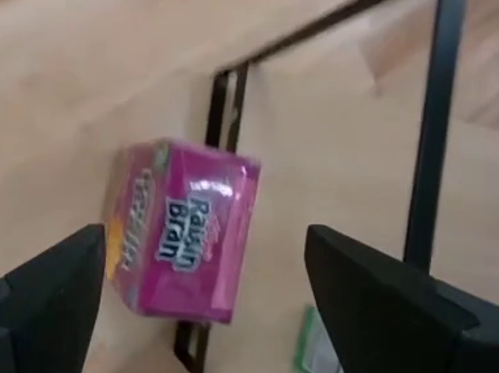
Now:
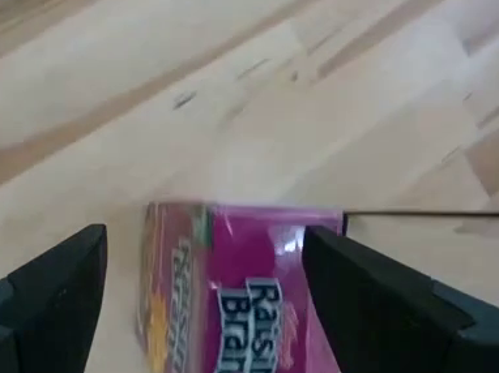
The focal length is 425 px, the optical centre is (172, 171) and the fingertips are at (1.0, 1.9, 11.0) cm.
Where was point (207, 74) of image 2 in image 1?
out of view
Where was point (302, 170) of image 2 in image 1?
[219, 41]
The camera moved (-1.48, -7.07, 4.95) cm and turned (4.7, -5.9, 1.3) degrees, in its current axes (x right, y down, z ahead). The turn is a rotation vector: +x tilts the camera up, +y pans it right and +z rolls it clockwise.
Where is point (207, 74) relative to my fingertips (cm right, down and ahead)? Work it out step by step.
Match in image 1: out of view, so can't triangulate
Depth by eye ≈ 25.3 cm
Right of the camera = (x − centre x) × depth / focal length = (207 − 172) × 25.3 / 425 = 2.1 cm
Down from the camera = (y − centre y) × depth / focal length = (74 − 171) × 25.3 / 425 = -5.8 cm
From the fingertips = (right, down, depth) − fingertips = (2.1, -5.8, 25.3) − (1.0, 1.9, 11.0) = (1.1, -7.7, 14.3) cm
Is that point where the fingertips would close? no
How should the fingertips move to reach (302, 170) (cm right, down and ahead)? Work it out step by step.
Match in image 1: (219, 41)
Lens distortion: small
Without the rotation = (219, 41) rotated by (-4.7, 5.9, -1.3) degrees = (260, 75)
Shift in y = 75 − 170 = -95 px
Pixels from centre = 75 − 171 = -96 px
Depth = (focal length × move down − pixels from centre × move ahead) / shift = (425 × (-7.07) − (-96) × 4.95) / (-95) = (-3004.75 − (-475.2)) / (-95) = -2529.55 / (-95) = 26.6 cm
Right of the camera = (x − centre x) × depth / focal length = (302 − 172) × 26.6 / 425 = 8.1 cm
Down from the camera = (y − centre y) × depth / focal length = (170 − 171) × 26.6 / 425 = -0.1 cm
From the fingertips = (right, down, depth) − fingertips = (8.1, -0.1, 26.6) − (1.0, 1.9, 11.0) = (7.1, -2.0, 15.6) cm
Is that point where the fingertips would close? no
